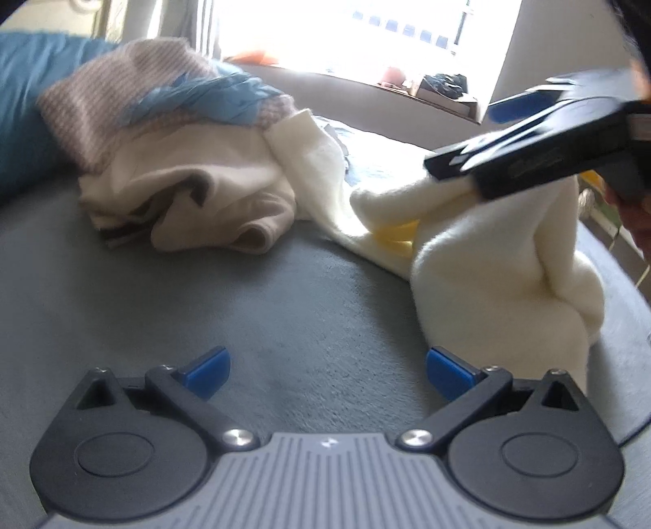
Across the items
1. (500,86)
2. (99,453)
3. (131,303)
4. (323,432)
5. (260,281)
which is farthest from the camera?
(500,86)

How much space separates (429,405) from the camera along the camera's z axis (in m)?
0.183

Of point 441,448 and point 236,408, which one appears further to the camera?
point 236,408

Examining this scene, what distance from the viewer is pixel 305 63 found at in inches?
64.73

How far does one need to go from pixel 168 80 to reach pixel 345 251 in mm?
402

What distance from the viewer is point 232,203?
24.4 centimetres

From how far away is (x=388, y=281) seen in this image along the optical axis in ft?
0.902

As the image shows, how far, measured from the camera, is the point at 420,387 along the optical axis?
194mm

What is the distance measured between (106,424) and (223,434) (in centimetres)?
3.1

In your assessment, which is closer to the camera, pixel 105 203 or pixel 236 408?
pixel 236 408

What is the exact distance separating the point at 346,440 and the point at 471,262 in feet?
0.538

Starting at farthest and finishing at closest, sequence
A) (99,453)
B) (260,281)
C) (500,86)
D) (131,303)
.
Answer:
(500,86)
(260,281)
(131,303)
(99,453)

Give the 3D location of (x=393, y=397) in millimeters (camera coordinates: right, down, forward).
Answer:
(42, 74, 185)

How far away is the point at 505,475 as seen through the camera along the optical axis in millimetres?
44

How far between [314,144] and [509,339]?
0.297m

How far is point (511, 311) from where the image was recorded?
190mm

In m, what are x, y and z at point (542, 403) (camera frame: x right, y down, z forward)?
(0.065, 0.036, 0.070)

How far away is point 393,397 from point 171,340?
0.149 meters

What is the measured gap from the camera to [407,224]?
25.7 cm

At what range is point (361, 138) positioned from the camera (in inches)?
30.53

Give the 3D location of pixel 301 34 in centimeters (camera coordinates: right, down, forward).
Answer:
(-17.8, -166.1, 154.5)

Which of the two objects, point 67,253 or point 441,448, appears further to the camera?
point 67,253

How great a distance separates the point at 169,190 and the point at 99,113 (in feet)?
0.818
